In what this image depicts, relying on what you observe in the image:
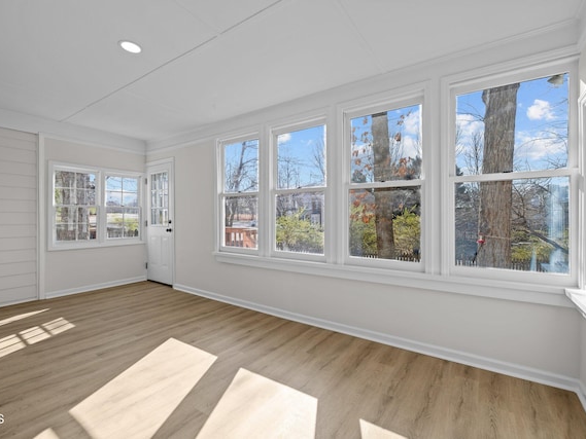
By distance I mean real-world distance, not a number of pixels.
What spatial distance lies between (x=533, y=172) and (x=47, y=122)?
19.4 ft

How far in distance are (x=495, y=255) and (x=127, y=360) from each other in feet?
10.6

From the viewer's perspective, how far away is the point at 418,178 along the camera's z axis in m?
2.65

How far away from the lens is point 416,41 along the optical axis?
2.24 meters

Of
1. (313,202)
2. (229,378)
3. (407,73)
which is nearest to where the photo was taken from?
(229,378)

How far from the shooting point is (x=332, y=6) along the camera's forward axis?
1.89 meters

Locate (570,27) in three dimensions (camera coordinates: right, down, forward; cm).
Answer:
(195, -136, 197)

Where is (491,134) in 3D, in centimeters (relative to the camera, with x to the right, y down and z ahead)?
(164, -70, 233)

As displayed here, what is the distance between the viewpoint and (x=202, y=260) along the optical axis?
4.46 metres

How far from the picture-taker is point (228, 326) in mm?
3223

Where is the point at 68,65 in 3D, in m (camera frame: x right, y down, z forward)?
(-2.05, -1.41, 2.68)

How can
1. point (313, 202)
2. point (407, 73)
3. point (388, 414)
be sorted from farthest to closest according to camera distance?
point (313, 202)
point (407, 73)
point (388, 414)

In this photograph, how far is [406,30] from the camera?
2.11m

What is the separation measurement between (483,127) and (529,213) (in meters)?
0.78

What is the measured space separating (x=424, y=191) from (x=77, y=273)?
16.9ft

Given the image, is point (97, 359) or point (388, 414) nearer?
point (388, 414)

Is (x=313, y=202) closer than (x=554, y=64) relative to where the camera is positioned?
No

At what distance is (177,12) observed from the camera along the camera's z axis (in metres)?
1.96

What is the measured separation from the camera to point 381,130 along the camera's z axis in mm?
2880

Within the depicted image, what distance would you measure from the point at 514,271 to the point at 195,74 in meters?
3.30

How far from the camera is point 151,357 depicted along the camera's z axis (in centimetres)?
254

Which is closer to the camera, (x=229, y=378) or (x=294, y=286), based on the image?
(x=229, y=378)

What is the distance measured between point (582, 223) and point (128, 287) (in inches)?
227
